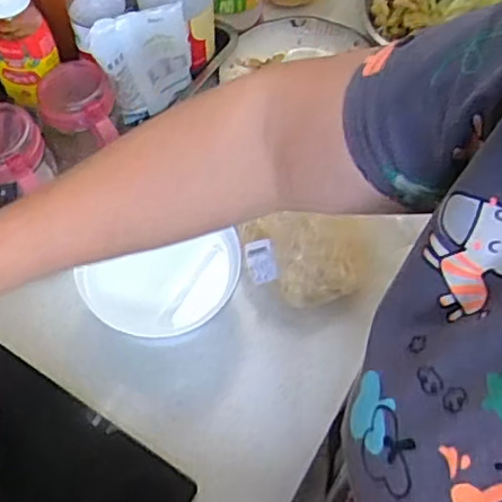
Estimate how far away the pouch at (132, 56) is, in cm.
70.0
